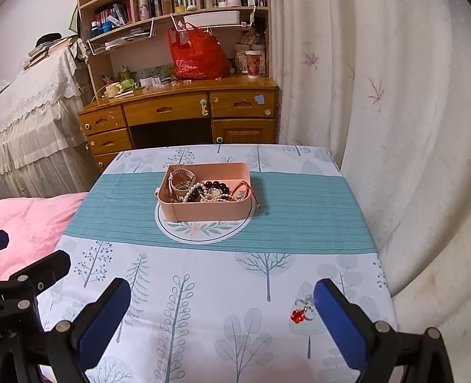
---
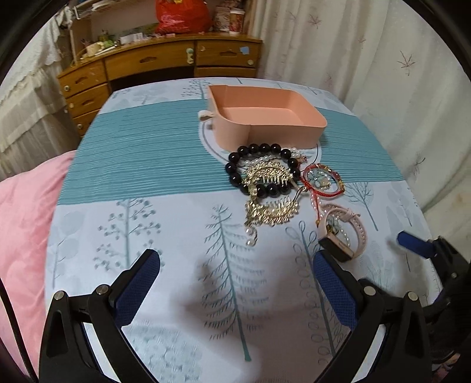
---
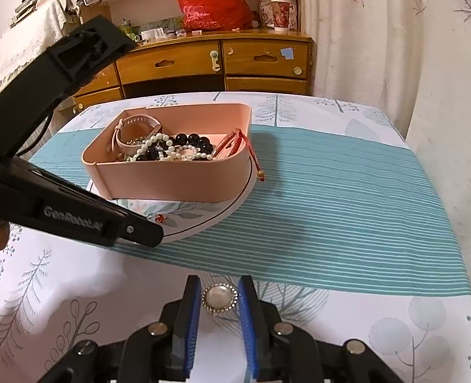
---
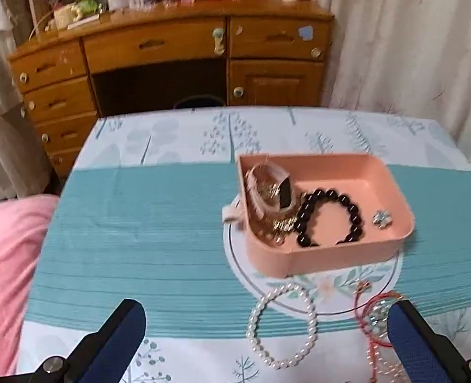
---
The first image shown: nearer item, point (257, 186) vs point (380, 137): point (380, 137)
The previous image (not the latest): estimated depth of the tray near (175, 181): 0.212 metres
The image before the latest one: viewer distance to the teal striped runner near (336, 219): 0.204 metres
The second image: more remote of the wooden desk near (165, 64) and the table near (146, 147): the wooden desk
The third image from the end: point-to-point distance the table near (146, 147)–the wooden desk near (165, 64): 0.816 metres
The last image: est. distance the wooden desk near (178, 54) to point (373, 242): 0.893 metres
